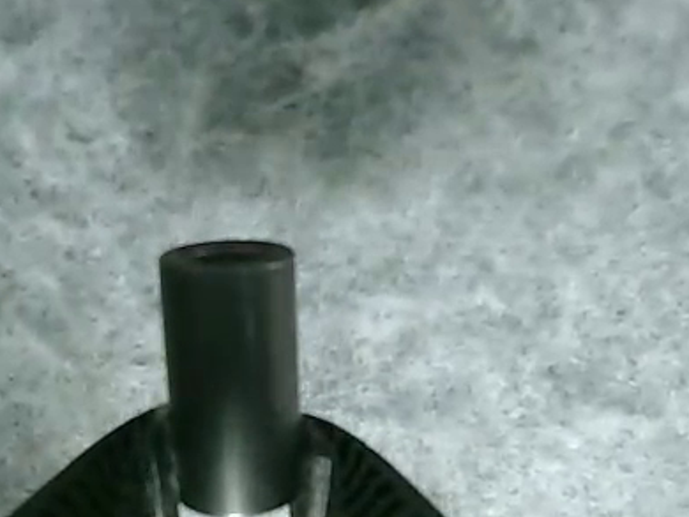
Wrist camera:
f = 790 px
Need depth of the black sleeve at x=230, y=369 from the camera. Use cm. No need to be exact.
11
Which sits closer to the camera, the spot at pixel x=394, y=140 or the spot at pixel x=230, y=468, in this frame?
spot at pixel x=230, y=468
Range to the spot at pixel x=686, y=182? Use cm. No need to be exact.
17
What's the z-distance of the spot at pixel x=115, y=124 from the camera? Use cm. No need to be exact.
15
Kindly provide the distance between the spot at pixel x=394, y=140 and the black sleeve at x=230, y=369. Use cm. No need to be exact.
7
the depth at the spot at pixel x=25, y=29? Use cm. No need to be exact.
14
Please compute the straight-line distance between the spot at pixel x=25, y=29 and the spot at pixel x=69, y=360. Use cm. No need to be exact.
6
